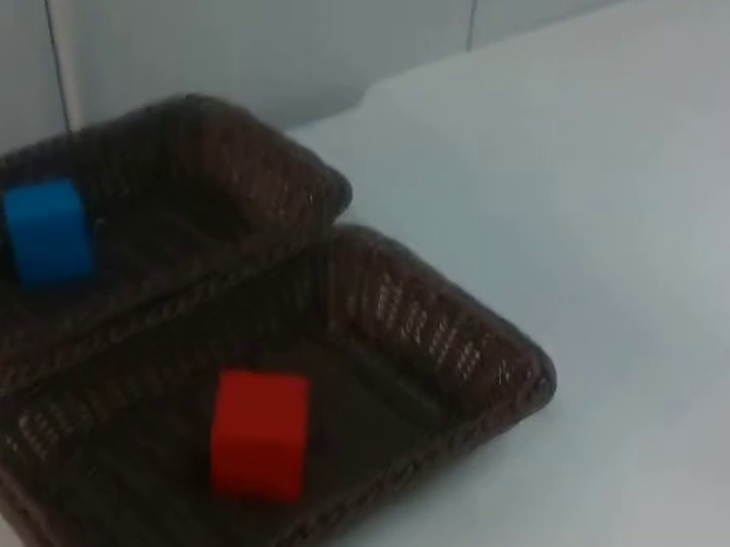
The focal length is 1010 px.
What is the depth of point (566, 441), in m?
0.60
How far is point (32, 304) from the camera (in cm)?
67.7
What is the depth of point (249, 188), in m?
0.74
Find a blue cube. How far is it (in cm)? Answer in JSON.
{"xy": [45, 212], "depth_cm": 66.0}
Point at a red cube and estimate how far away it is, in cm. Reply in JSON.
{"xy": [262, 408], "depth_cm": 53.6}
